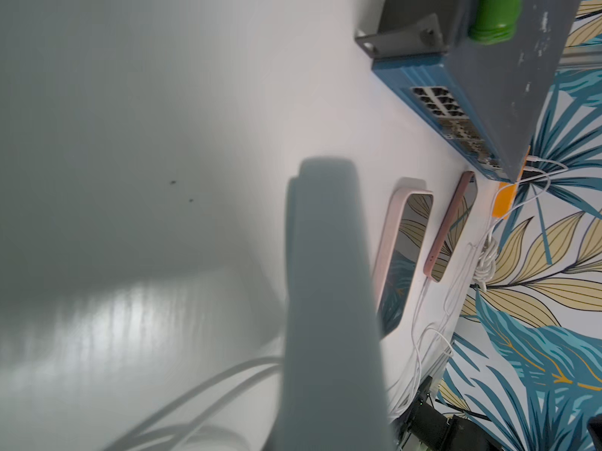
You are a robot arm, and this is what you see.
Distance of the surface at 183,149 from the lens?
0.096 m

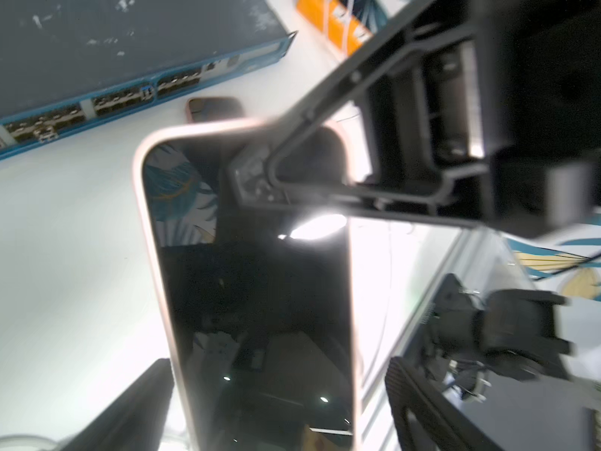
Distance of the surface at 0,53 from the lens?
0.185 m

